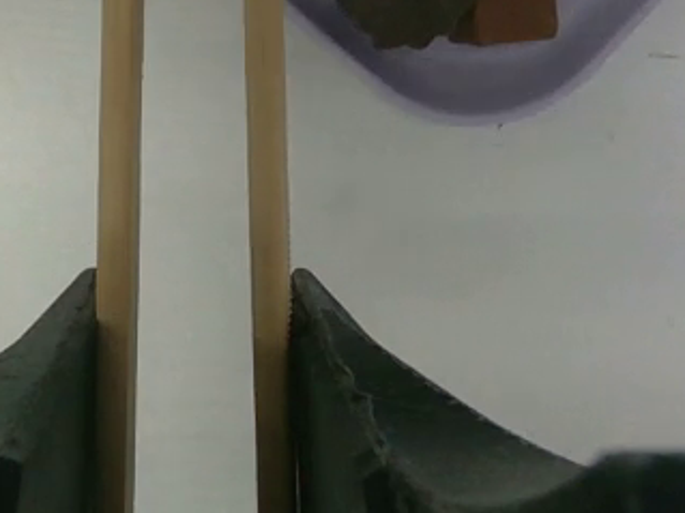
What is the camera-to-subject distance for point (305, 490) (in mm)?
111

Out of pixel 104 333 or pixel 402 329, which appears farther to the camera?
pixel 402 329

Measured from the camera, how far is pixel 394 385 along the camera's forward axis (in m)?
0.10

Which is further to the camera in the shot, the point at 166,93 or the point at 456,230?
the point at 456,230

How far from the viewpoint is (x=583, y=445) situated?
260 millimetres

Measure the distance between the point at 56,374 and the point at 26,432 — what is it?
0.02 m

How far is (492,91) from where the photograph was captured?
216 millimetres

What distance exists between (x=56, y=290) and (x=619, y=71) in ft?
0.46

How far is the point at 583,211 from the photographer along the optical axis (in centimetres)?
23.4

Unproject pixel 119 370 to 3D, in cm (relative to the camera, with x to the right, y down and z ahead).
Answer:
(-2.9, 1.4, 11.7)

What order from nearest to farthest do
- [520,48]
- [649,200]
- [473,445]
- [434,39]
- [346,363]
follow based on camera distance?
1. [473,445]
2. [346,363]
3. [434,39]
4. [520,48]
5. [649,200]

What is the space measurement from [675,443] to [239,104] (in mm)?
150

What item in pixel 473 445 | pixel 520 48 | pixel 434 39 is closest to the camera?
pixel 473 445

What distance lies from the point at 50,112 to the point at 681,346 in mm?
169

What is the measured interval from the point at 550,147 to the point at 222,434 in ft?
0.35

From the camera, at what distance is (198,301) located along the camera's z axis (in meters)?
0.22

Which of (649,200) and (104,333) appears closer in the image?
(104,333)

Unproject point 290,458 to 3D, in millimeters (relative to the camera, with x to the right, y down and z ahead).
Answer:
(-7, 26, 124)

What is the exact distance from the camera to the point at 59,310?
0.12 meters

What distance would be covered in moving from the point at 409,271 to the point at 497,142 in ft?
0.12

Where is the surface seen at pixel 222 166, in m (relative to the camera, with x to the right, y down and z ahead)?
(-0.028, -0.021, 0.213)

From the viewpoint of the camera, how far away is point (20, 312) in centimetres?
21.7

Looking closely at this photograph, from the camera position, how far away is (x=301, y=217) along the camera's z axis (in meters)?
0.22
